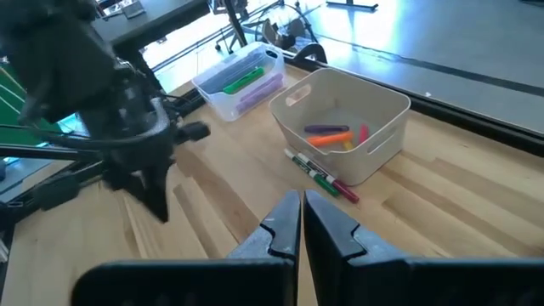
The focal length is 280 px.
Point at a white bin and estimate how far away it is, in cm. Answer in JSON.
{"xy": [342, 119], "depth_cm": 50.8}
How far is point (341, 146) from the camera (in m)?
0.459
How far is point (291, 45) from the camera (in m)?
2.218
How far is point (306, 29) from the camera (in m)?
2.372
